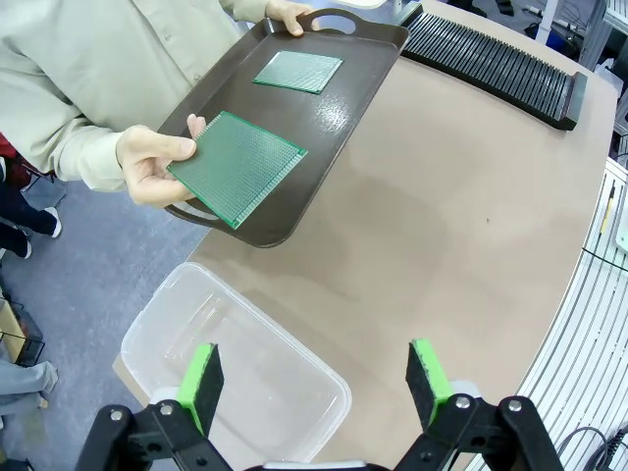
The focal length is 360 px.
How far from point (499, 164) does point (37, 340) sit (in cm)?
223.6

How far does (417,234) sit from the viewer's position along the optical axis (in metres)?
0.570

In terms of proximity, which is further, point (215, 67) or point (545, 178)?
point (545, 178)

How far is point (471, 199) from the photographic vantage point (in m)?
0.575

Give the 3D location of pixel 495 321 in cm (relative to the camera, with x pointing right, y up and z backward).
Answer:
(28.3, -12.9, -49.8)

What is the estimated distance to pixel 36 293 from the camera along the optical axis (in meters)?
1.699

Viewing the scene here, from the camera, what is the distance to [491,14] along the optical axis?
196.5cm

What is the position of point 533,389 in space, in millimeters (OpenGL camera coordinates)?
(422, -290, -551)

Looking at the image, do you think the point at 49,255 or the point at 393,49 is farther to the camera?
the point at 49,255

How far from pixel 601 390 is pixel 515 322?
34.2cm

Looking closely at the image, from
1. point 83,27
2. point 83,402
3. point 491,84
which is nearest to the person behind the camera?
point 83,27

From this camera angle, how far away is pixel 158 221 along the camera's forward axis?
5.594 ft

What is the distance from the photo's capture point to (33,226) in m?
1.604

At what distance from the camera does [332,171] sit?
63.9 centimetres

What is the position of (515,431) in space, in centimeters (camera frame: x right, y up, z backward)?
(5.7, -5.5, -7.9)

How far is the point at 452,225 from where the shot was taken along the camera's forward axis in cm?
56.4

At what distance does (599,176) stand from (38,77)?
1.026m

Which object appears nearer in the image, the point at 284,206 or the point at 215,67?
the point at 284,206

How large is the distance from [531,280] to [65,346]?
2.077 metres

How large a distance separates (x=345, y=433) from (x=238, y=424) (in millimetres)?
171

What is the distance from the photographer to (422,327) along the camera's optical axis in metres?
0.517

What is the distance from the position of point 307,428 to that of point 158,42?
648 millimetres

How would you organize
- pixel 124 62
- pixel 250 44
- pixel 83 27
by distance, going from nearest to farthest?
pixel 83 27 < pixel 124 62 < pixel 250 44
